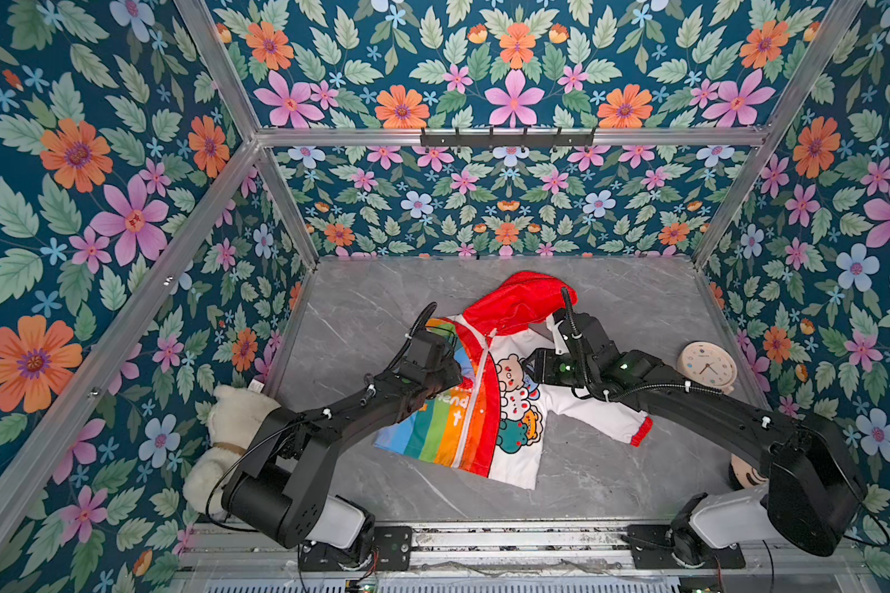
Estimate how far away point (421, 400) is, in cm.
69.2
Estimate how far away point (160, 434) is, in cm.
71.3
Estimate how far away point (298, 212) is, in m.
1.134
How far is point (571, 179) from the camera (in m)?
1.066
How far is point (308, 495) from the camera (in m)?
0.438
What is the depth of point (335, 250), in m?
1.250
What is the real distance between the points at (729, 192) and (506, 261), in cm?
63.0
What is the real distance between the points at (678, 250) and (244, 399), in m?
1.220
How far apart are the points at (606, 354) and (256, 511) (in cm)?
50.7
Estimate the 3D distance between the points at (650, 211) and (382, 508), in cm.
99.9
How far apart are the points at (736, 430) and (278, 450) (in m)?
0.537
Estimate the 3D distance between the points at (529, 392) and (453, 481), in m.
0.246
